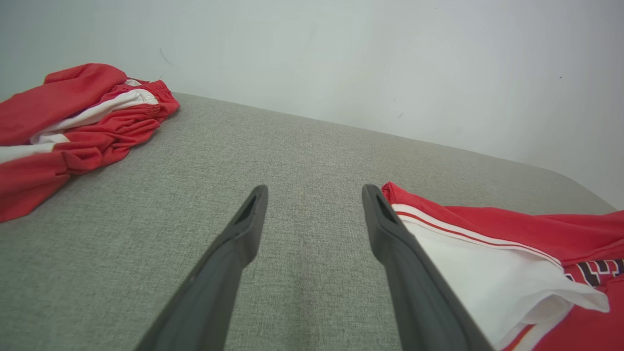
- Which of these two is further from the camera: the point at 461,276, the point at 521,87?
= point at 521,87
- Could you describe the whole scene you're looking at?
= I'm looking across a grey surface with a plain, pale wall behind it. There is red and white fabric on the left and more on the right, with an empty stretch of surface between them. My two dark gripper fingers reach in from the bottom.
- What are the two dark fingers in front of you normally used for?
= They are used for gripping and picking things up.
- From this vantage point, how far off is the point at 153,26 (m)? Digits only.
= 0.473
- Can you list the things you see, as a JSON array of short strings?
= ["red and white fabric on the left", "red and white fabric on the right", "grey surface", "pale wall", "two dark gripper fingers"]
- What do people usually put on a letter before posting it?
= A postage stamp
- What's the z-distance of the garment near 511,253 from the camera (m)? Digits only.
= 0.195
